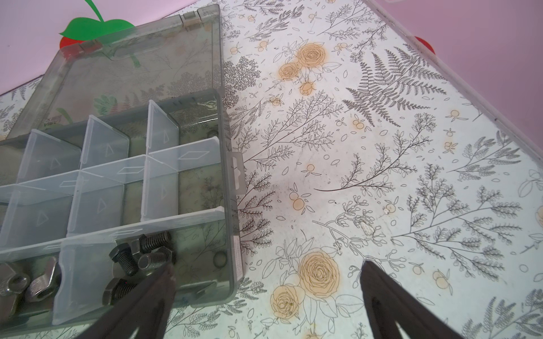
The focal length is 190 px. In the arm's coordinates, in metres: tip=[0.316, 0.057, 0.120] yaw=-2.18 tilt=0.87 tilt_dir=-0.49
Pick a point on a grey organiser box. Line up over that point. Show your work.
Grey organiser box: at (117, 166)
Going straight down, the gripper lands at: (285, 263)
Error right in the image ≈ -0.171 m
Error up in the image ≈ 0.087 m
Image right, in the arm's axes = (cos(yaw), sin(yaw)) = (cos(-2.18), sin(-2.18)) = (-0.572, -0.820)
Image up, in the arm's axes = (-sin(yaw), cos(yaw)) = (0.820, -0.572)
Move = error right × image right + error up × image up = -0.171 × (-0.572, -0.820) + 0.087 × (0.820, -0.572) = (0.169, 0.090) m
New position = tip + move = (0.316, 0.057) + (0.169, 0.090) = (0.485, 0.147) m
Length of the move = √(0.169² + 0.090²) = 0.191 m
Lined up to begin with (within 0.02 m)? 0.191 ≥ 0.02, so no
